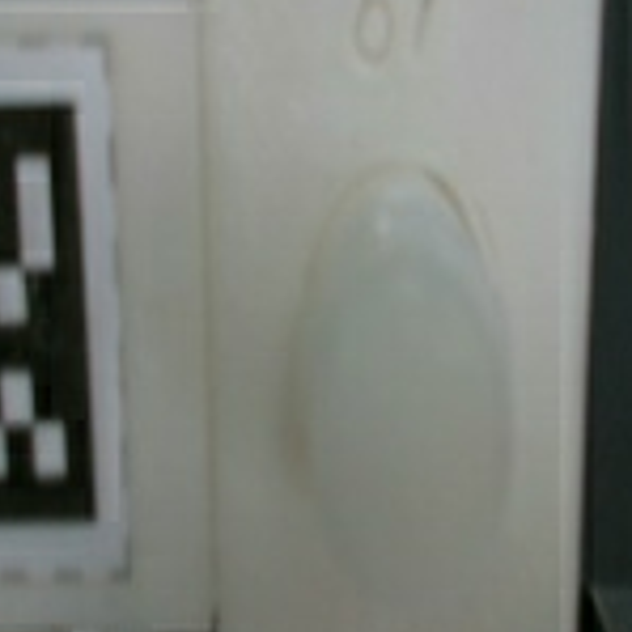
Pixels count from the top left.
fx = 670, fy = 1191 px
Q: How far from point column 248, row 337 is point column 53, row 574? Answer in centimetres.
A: approx 2.3 cm
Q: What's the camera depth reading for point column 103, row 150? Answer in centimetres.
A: That's 5.3 cm.
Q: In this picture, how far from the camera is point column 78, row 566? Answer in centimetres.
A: Looks like 6.1 cm.
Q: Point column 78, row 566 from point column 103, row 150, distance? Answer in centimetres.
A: Roughly 2.2 cm in a straight line.
